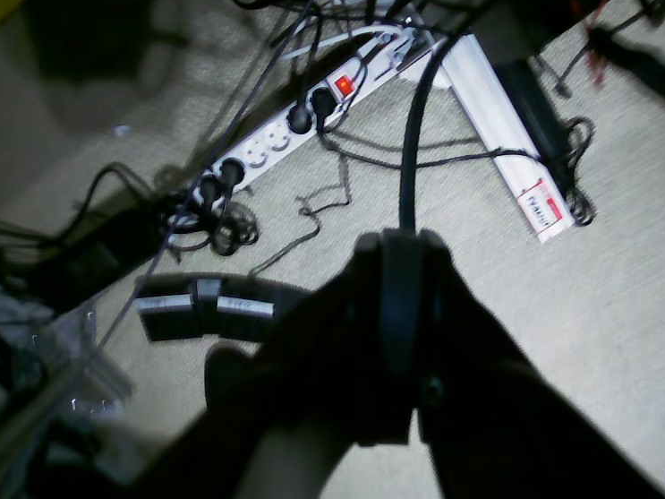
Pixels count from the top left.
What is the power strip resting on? The floor
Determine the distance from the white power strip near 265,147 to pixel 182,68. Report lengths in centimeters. 18.6
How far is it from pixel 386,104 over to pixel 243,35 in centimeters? 22.6
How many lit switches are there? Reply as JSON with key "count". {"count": 1}
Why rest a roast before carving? Resting helps the meat keep more of its juices when it is cut.
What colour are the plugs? The plugs are black.
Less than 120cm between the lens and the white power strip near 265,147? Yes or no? yes
